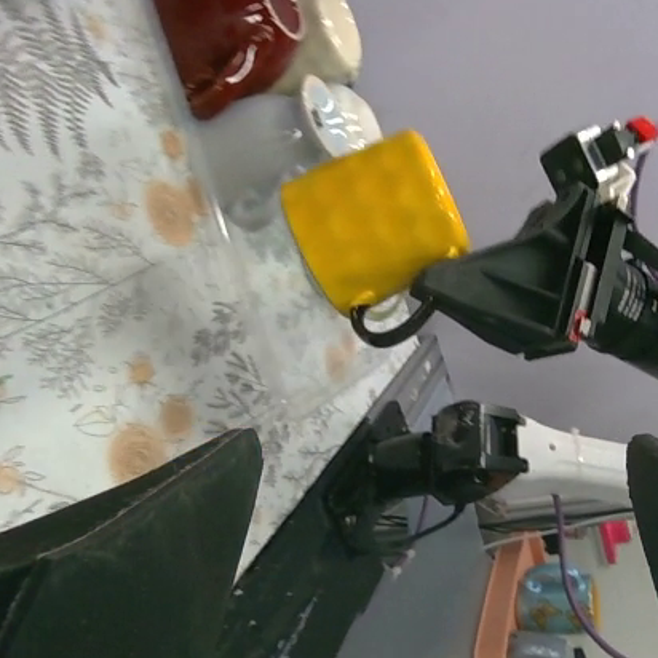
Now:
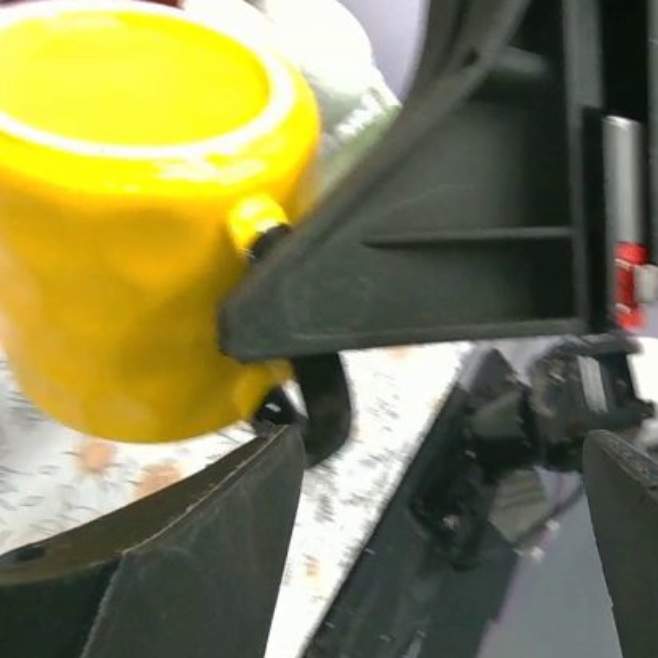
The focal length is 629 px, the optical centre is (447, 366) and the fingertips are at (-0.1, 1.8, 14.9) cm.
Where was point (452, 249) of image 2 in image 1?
[511, 286]
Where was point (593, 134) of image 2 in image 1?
[577, 267]
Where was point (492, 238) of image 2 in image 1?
[528, 288]
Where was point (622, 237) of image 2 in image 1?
[579, 306]
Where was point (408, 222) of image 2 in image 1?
[498, 271]
